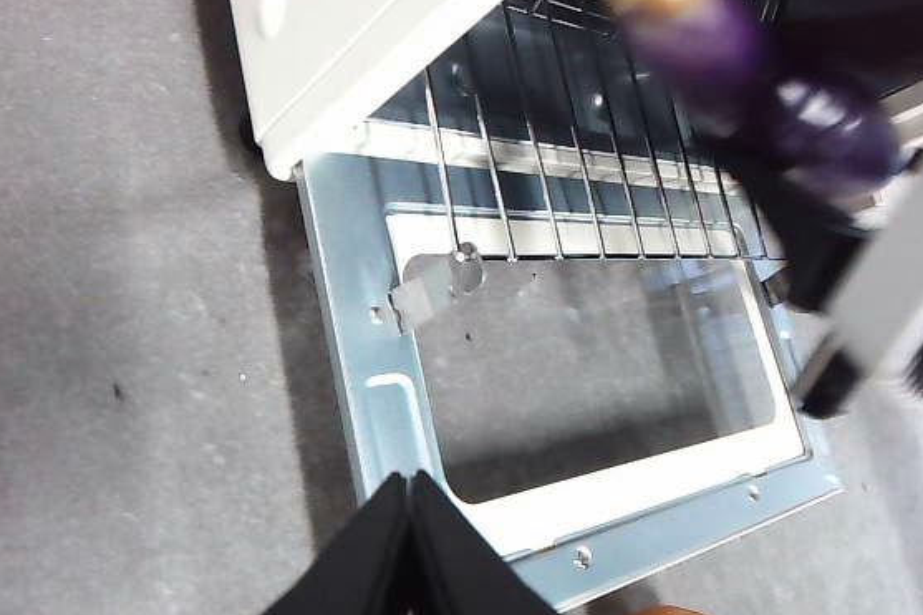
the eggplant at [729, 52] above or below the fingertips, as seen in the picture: above
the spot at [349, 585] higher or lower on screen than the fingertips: lower
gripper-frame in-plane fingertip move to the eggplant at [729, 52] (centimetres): right by 10.9, up by 6.3
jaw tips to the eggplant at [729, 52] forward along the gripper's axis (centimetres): 17.0
